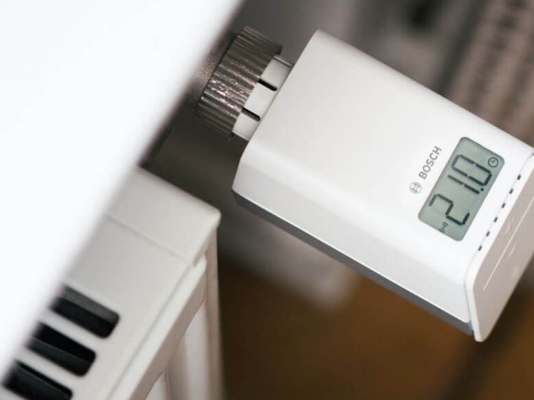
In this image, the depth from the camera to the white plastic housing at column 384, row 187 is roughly 0.393 meters.
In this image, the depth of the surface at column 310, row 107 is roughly 0.400 meters.
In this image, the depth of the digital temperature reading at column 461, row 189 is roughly 0.395 meters.
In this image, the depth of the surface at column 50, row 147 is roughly 0.344 meters.
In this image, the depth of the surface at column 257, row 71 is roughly 0.404 meters.
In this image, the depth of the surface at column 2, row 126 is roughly 0.343 meters.
